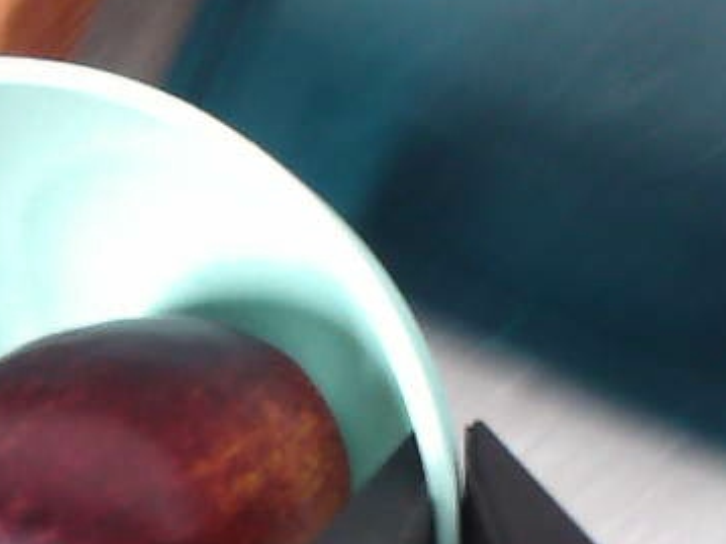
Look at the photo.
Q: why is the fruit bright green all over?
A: It isn't green; the fruit is dark red with some orange-yellow mottling.
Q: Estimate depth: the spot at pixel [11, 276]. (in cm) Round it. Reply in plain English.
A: Roughly 15 cm.
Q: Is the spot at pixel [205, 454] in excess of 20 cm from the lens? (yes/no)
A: No
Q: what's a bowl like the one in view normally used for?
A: Holding or serving food
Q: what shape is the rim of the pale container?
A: The rim is curved, like part of a circle or oval.
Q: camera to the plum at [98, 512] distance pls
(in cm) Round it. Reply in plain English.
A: About 11 cm.
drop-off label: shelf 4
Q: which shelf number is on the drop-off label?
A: Shelf 4
